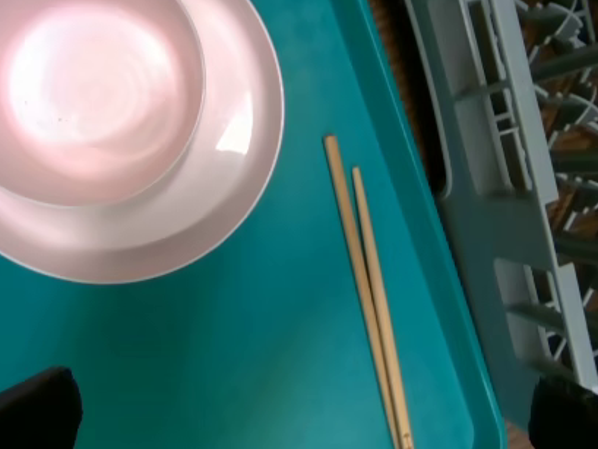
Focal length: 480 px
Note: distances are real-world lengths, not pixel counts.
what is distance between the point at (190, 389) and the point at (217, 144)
Around 14.8 centimeters
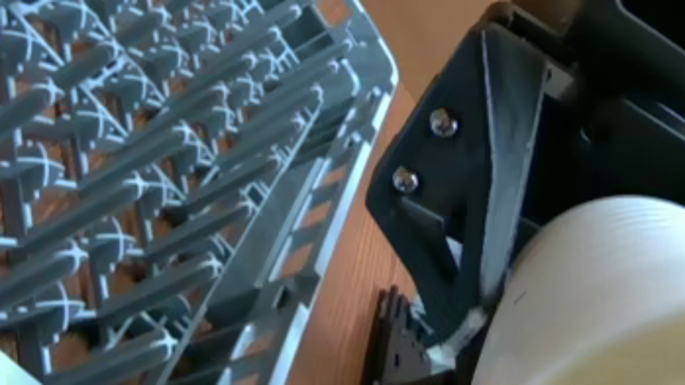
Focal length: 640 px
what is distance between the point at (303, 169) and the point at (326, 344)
Around 14.5 centimeters
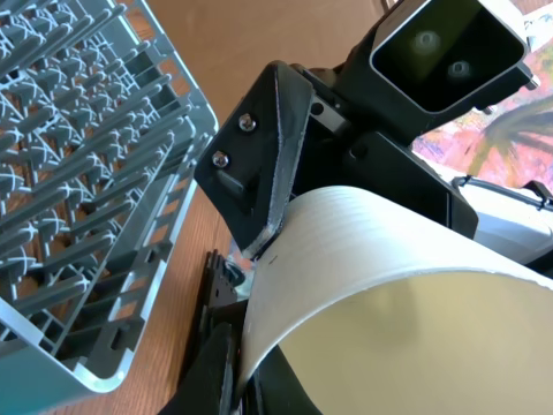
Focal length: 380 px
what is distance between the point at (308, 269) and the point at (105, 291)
Around 32.5 centimeters
